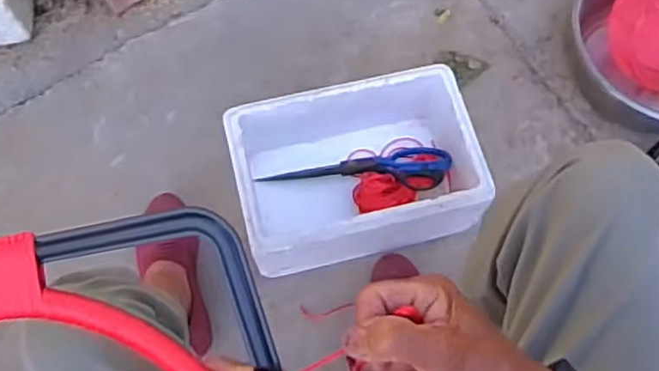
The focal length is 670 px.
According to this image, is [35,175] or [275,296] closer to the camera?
[275,296]

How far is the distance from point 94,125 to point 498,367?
923mm

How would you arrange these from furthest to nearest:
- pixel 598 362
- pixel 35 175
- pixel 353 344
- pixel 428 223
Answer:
pixel 35 175
pixel 428 223
pixel 598 362
pixel 353 344

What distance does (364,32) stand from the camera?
1.17 m

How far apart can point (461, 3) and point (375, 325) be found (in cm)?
94.2

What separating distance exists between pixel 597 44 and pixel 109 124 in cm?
84.3

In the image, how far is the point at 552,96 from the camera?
3.734ft

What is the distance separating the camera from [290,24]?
1.17 m

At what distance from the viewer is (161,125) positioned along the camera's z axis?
1133 mm

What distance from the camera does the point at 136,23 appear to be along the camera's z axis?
1.22m

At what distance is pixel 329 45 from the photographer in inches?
45.77

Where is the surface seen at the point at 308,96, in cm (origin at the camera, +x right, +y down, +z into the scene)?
(-3.0, -12.9, 97.1)

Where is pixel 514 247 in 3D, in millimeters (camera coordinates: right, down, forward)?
(174, 58, 624)

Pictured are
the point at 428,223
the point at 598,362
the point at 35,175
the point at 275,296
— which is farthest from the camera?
the point at 35,175

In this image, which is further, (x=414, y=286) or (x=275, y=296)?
(x=275, y=296)

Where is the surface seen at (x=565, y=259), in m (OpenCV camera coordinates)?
(0.204, 0.064, 0.571)

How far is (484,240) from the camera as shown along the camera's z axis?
2.552 feet

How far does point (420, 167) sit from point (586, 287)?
48.8cm

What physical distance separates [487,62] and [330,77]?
27.4 centimetres

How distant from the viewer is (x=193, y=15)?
3.857 ft

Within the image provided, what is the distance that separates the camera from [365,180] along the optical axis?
1.01m

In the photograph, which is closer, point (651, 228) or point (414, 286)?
point (414, 286)

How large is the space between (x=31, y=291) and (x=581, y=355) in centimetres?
41.5
